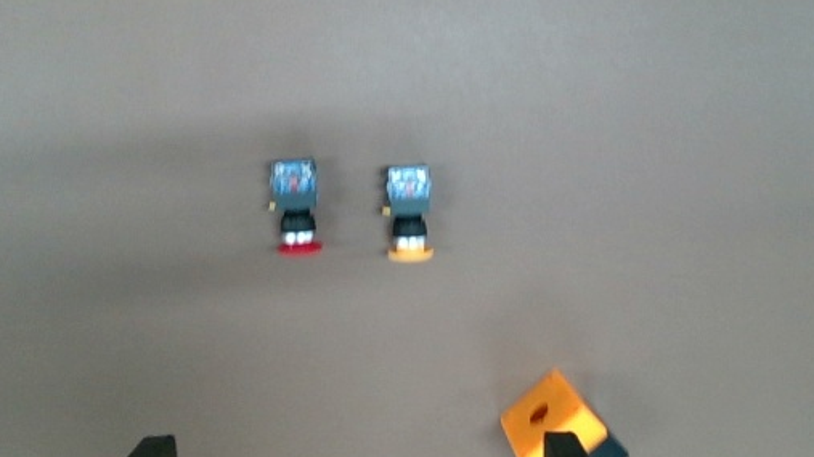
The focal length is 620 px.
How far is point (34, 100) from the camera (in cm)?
49.1
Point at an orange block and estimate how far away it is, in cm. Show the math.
Pixel: (549, 408)
Opposite edges: (517, 456), (583, 400)
Span in the image = √((583 - 517)² + (456 - 400)²) = 87 px
Actual span ≈ 7.3 cm
Depth = focal length × actual span / span in the image = 620 × 7.3 / 87 = 52.0 cm
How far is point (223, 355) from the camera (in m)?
0.547
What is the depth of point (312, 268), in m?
0.537
